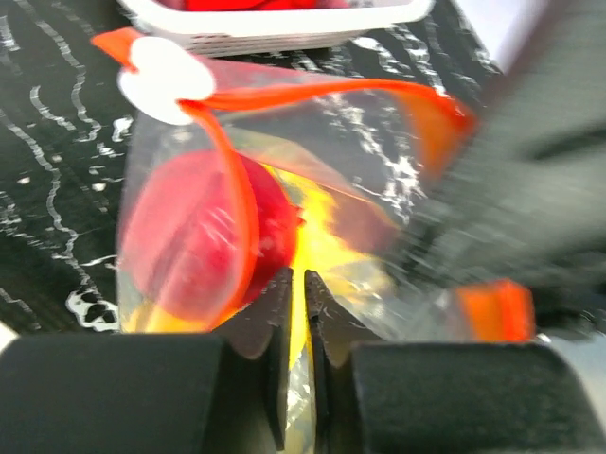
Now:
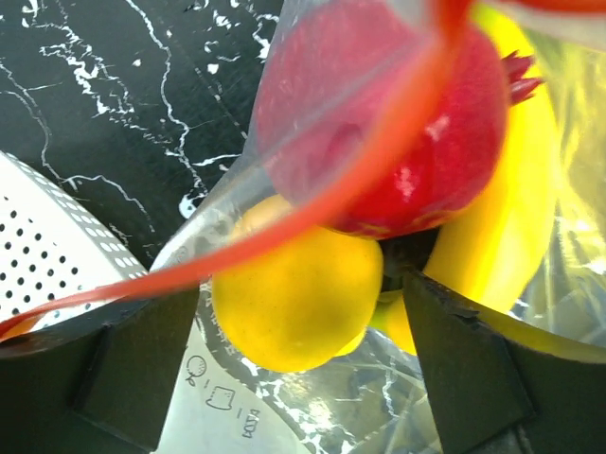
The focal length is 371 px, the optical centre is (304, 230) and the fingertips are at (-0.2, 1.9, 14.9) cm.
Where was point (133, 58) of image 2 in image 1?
[20, 176]
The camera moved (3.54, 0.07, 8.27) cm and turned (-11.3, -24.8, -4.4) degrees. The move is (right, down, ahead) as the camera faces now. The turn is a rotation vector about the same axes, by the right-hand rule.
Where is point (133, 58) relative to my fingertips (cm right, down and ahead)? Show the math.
Match in image 1: (20, 176)
Lens distortion: small
Corrected for the turn = (20, 176) rotated by (11.3, 24.8, 4.4) degrees = (220, 102)
Disparity in x = 220 - 133 = 87 px
Pixels from centre = 220 - 304 = -84 px
Depth = (focal length × move right - pixels from centre × move ahead) / disparity = (371 × 3.54 - (-84) × 8.27) / 87 = (1313.34 - (-694.68)) / 87 = 2008.02 / 87 = 23.1 cm
Right of the camera ≈ -10.8 cm
Down from the camera ≈ -10.9 cm
Offset = (right, down, depth) - fingertips = (-10.8, -10.9, 23.1) - (-0.2, 1.9, 14.9) = (-10.6, -12.8, 8.2) cm
Between the fingers? no
